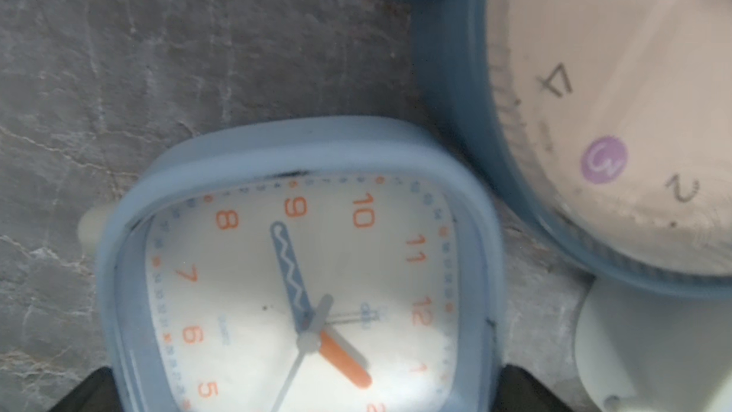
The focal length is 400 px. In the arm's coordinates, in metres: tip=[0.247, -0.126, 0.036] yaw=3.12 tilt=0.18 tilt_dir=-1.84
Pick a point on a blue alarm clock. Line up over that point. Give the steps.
Blue alarm clock: at (666, 128)
Going straight down, the gripper lands at: (305, 291)
Offset right in the image ≈ 0.079 m
Offset up in the image ≈ 0.056 m
Image right, in the arm's axes = (cos(yaw), sin(yaw)) = (cos(3.12), sin(3.12)) = (-1.000, 0.022)
Image up, in the arm's axes = (-sin(yaw), cos(yaw)) = (-0.022, -1.000)
Move = offset right × image right + offset up × image up = 0.079 × (-1.000, 0.022) + 0.056 × (-0.022, -1.000) = (-0.080, -0.054) m
Goal = tip + move = (0.247, -0.126) + (-0.080, -0.054) = (0.167, -0.180) m
Length of the move = √((-0.080)² + (-0.054)²) = 0.097 m
Lined up before the move (within 0.02 m)? 0.097 ≥ 0.02, so no
